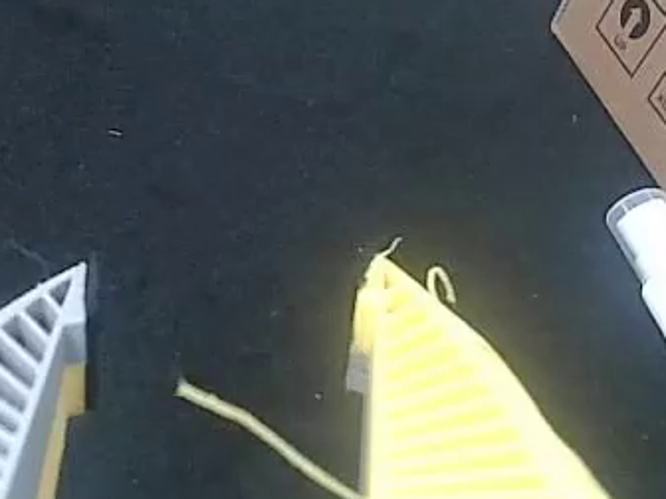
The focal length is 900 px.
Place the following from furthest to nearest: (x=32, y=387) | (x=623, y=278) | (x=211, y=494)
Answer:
(x=623, y=278)
(x=211, y=494)
(x=32, y=387)

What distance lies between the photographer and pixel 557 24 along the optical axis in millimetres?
334

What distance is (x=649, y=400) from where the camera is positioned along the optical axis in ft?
0.825

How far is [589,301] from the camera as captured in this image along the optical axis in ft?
0.875

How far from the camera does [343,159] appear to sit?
0.914 feet

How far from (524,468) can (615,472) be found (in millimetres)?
151

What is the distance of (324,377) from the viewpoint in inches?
9.12

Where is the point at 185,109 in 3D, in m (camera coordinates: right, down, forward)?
(-0.046, -0.043, 0.276)

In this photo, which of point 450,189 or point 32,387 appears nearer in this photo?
point 32,387

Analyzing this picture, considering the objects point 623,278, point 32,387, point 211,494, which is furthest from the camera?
point 623,278

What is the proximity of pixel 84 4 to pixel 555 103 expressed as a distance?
164 mm

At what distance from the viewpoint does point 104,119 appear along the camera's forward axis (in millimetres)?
266

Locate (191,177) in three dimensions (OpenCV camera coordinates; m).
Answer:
(-0.041, -0.021, 0.260)

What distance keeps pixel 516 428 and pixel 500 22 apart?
0.260 meters

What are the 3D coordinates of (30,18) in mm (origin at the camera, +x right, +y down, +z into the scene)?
(-100, -76, 285)

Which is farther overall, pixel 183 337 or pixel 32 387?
pixel 183 337

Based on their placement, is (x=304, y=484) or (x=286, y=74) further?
(x=286, y=74)

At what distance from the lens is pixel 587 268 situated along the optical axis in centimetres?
27.5

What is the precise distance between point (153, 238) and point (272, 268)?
0.110ft

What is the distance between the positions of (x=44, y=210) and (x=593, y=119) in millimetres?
184

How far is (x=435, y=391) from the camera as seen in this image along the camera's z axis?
111 mm

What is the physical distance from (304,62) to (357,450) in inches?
5.39

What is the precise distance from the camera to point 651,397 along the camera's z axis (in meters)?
0.253
